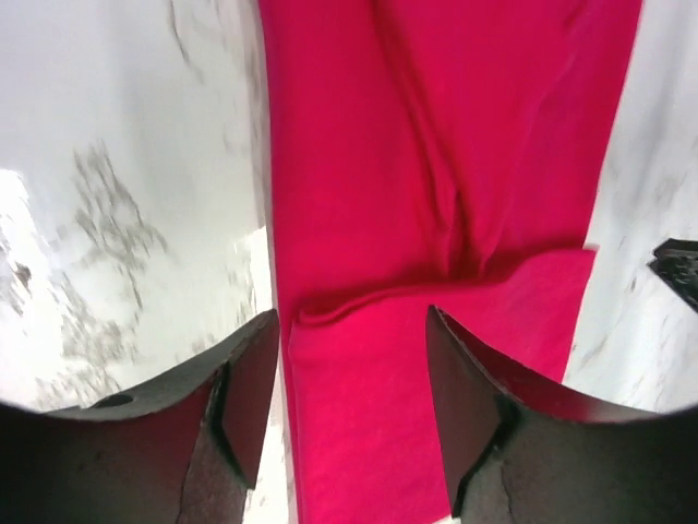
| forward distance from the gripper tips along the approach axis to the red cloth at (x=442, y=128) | 0.109 metres |
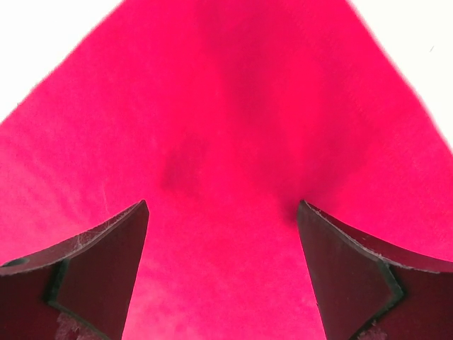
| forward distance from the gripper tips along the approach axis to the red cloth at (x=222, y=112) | 0.036 metres |
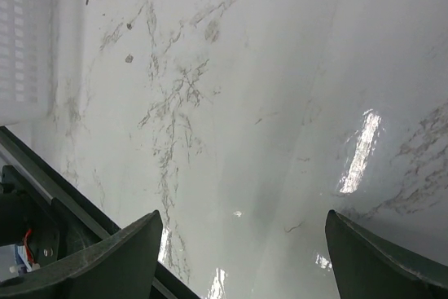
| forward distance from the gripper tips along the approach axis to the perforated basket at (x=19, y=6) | 0.246 metres |
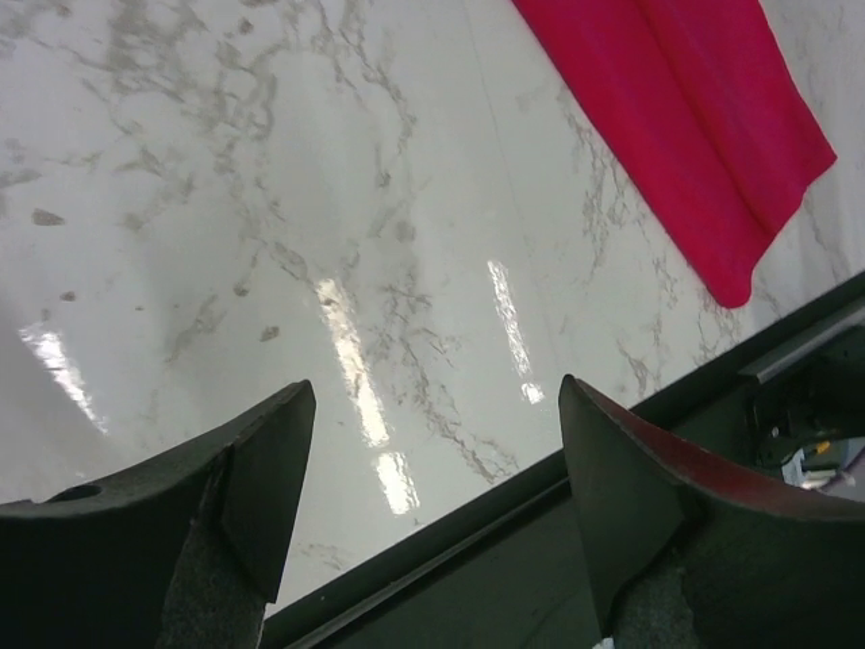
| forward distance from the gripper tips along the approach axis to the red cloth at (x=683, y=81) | 0.310 metres |
